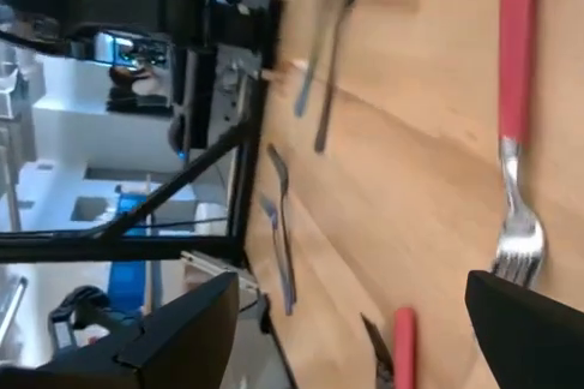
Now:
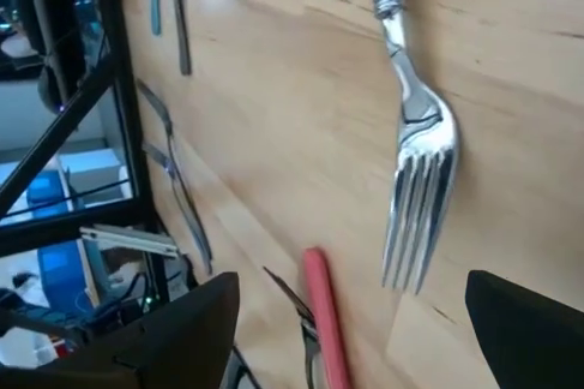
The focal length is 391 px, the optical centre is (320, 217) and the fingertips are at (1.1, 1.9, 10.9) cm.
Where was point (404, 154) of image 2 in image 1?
[502, 248]
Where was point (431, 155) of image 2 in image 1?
[522, 255]
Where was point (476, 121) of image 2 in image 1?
[562, 242]
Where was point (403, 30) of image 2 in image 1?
[517, 169]
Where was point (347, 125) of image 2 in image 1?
[457, 220]
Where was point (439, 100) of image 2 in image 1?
[536, 220]
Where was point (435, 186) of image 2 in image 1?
[523, 277]
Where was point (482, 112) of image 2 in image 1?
[569, 237]
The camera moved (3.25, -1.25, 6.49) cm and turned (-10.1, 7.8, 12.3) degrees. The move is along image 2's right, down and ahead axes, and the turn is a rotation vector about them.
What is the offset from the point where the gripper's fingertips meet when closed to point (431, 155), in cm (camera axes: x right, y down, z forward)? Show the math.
Same point in image 1: (522, 255)
Lens distortion: small, but the point shifts too little to triangulate reliably
Estimated depth ≈ 12.7 cm
Right of the camera = (x − centre x) × depth / focal length = (431 − 320) × 12.7 / 391 = 3.6 cm
Down from the camera = (y − centre y) × depth / focal length = (155 − 217) × 12.7 / 391 = -2.0 cm
From the fingertips = (right, down, depth) − fingertips = (3.6, -2.0, 12.7) − (1.1, 1.9, 10.9) = (2.5, -3.9, 1.8) cm
If I closed now, would that point be between the fingertips? no
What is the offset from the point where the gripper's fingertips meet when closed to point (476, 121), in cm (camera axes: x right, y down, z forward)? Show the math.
Same point in image 1: (562, 242)
Lens distortion: small, but the point shifts too little to triangulate reliably
Estimated depth ≈ 11.6 cm
Right of the camera = (x − centre x) × depth / focal length = (476 − 320) × 11.6 / 391 = 4.6 cm
Down from the camera = (y − centre y) × depth / focal length = (121 − 217) × 11.6 / 391 = -2.8 cm
From the fingertips = (right, down, depth) − fingertips = (4.6, -2.8, 11.6) − (1.1, 1.9, 10.9) = (3.5, -4.7, 0.7) cm
If I closed now, would that point be between the fingertips? no
